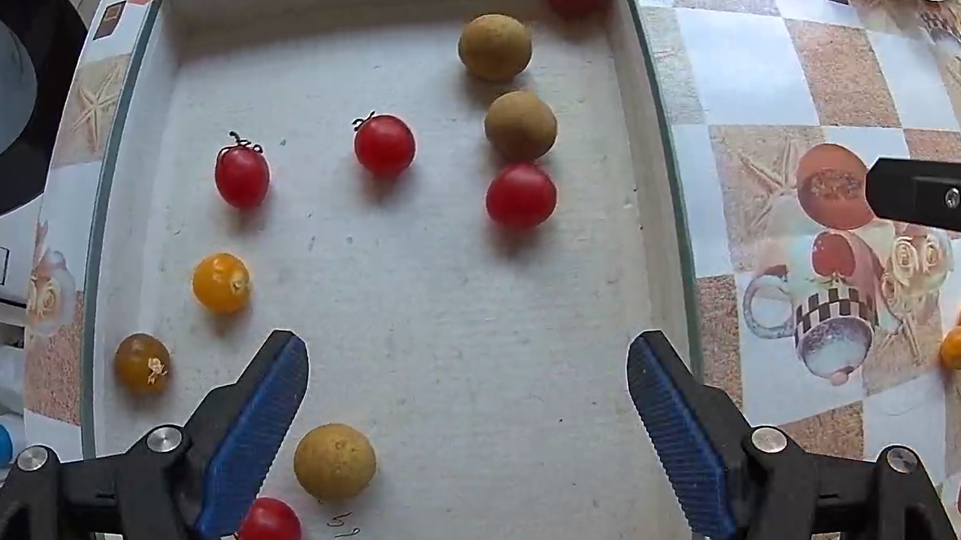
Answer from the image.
**Question:** Let's figure out how wide the brown fruit at pixel (518, 121) is. Give it in cm.
**Answer:** 2.6cm.

**Question:** depth from camera for the white tray at pixel (518, 515)
Give it in cm.
**Answer:** 14.9cm.

**Question:** Ignore everything else; how wide is the red cherry tomato at pixel (523, 195) (cm)?
**Answer:** 2.3cm.

**Question:** distance from camera to the brown fruit at pixel (518, 121) (cm)?
**Answer:** 17.3cm.

